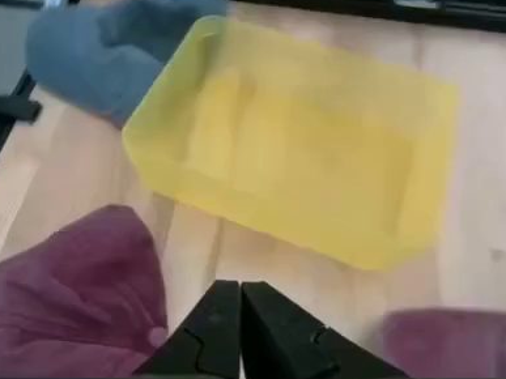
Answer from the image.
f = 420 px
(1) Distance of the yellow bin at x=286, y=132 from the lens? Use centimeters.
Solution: 43.5 cm
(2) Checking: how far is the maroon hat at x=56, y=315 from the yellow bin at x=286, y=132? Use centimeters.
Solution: 28.3 cm
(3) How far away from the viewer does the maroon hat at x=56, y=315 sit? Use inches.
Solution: 11.7 in
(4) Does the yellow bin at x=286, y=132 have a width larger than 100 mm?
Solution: yes
